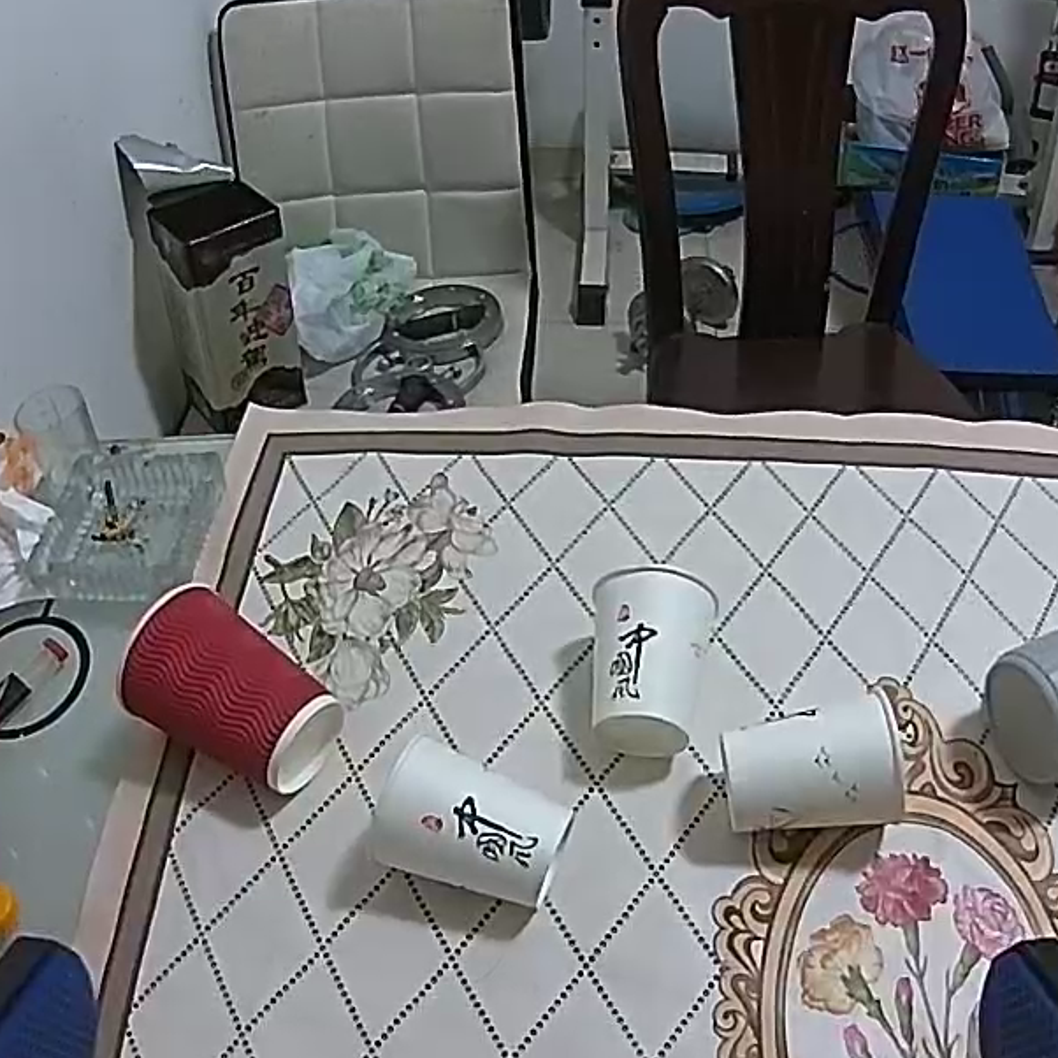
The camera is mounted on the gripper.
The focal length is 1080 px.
Q1. If you stuck a marker halfway between the red paper cup seen at 204,679 and the white paper cup seen at 457,821, which side of the marker would the white paper cup seen at 457,821 be on, right or left?
A: right
B: left
A1. A: right

Q2. If a tool must reach the white paper cup seen at 457,821 from the side facing the red paper cup seen at 204,679, is that left or right, from the camera's view?
A: left
B: right
A2. A: left

